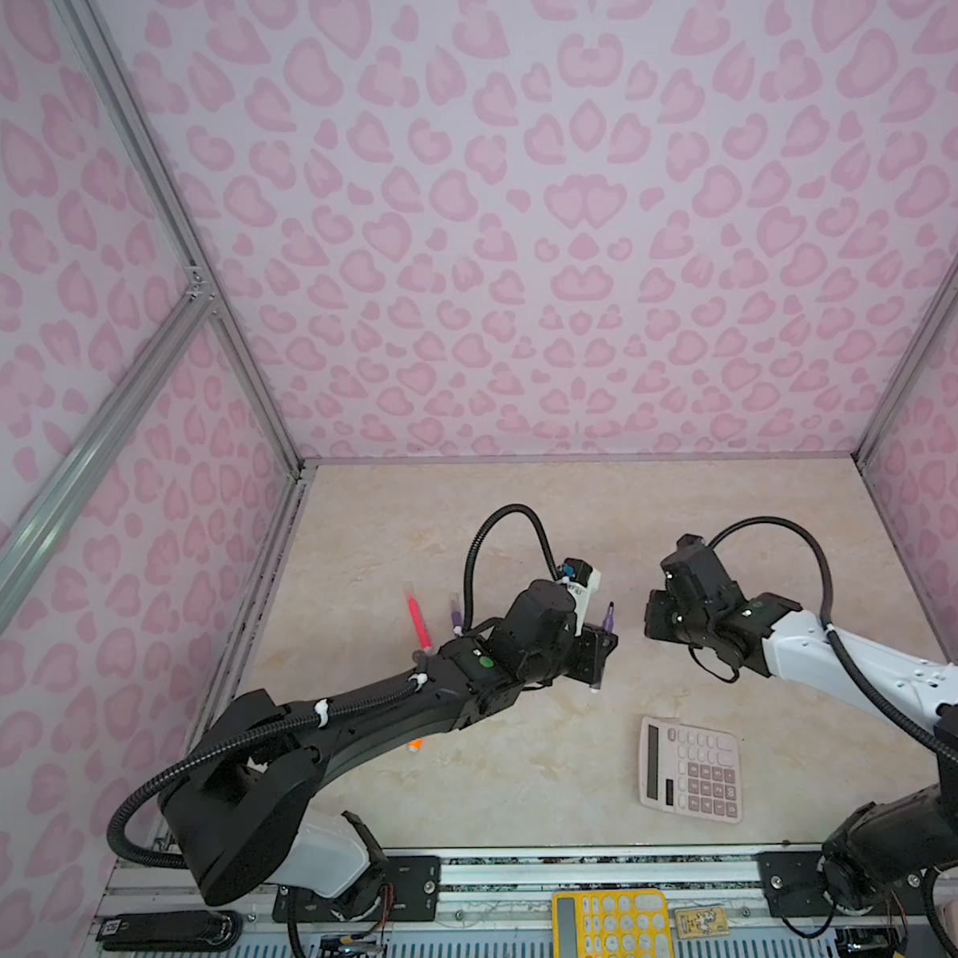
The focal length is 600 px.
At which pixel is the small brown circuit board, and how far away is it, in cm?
(690, 920), 71.5 cm
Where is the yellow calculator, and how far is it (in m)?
(614, 920), 0.715 m
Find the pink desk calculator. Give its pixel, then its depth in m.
(686, 769), 0.823 m
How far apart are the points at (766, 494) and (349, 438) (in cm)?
85.0
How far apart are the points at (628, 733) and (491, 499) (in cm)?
51.3
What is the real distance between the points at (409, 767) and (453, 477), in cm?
56.7
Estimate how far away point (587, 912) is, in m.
0.716
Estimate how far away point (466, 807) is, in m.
0.815
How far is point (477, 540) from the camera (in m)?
0.637
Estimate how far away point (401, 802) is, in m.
0.821
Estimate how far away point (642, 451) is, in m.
1.259
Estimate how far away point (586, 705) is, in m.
0.904
